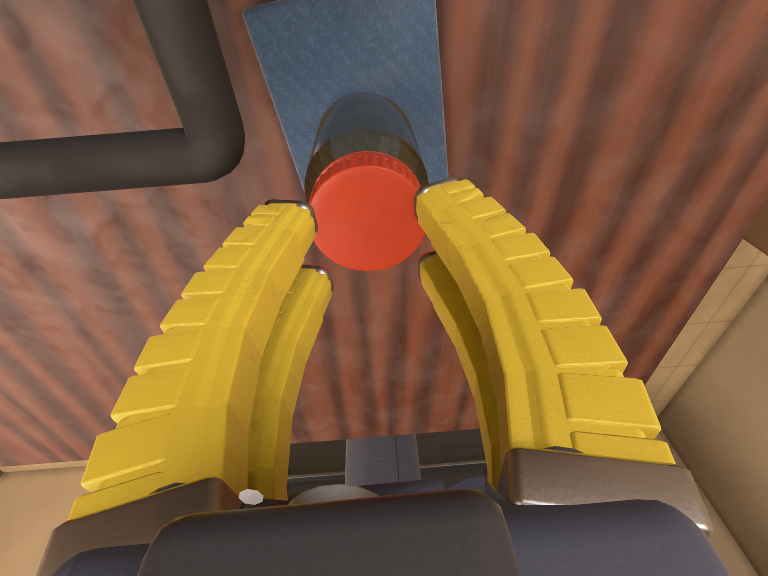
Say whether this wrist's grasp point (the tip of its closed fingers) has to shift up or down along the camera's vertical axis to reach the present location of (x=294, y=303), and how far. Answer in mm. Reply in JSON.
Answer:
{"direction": "down", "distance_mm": 22}

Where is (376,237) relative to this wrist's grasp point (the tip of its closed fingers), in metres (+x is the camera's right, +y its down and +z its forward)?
(0.001, -0.010, 0.047)

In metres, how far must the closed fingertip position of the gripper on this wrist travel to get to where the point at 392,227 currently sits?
0.047

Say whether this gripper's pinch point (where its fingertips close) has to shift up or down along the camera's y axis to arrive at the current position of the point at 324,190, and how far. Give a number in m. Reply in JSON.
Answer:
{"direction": "up", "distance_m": 0.030}

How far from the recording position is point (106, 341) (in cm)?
41.4

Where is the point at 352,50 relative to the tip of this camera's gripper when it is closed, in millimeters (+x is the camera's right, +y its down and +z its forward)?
(-15, -139, 96)

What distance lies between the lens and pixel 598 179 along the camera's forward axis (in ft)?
1.044

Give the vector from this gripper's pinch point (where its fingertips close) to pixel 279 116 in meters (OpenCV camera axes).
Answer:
(-0.070, -0.107, 0.120)

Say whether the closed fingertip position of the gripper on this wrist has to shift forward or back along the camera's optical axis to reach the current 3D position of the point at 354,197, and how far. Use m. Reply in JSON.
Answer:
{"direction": "forward", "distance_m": 0.032}

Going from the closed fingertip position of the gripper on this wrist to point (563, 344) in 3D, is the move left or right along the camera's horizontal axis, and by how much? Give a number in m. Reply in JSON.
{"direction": "right", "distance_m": 0.041}

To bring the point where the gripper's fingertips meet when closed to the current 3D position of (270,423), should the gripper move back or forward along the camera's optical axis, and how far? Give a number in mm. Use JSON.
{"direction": "back", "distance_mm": 44}

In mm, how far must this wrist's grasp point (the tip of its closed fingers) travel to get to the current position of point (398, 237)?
50

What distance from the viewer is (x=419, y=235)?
0.193 metres

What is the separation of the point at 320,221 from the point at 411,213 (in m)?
0.046

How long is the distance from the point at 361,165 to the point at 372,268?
2.30 inches

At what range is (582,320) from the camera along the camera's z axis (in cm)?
7.7

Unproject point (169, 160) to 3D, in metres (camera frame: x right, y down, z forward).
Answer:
(-0.098, -0.058, 0.168)

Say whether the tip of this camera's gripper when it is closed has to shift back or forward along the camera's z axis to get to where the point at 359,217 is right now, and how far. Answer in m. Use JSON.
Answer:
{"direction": "forward", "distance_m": 0.039}

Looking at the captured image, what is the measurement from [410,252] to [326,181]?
0.191ft

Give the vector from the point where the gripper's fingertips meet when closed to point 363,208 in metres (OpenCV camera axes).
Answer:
(-0.005, -0.023, 0.036)
